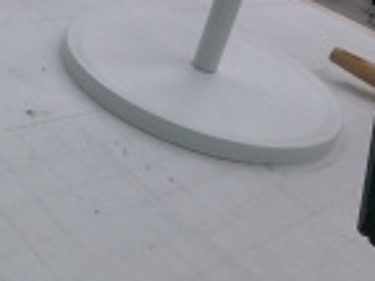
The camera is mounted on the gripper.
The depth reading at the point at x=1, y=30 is 0.40 meters.
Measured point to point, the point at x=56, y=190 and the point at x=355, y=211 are 0.17 meters apart.
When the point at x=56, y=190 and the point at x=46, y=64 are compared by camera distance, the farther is the point at x=46, y=64.
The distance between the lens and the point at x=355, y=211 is 0.35 meters.
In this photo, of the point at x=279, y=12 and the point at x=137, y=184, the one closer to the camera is the point at x=137, y=184.
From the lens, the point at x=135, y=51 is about 0.41 meters away.
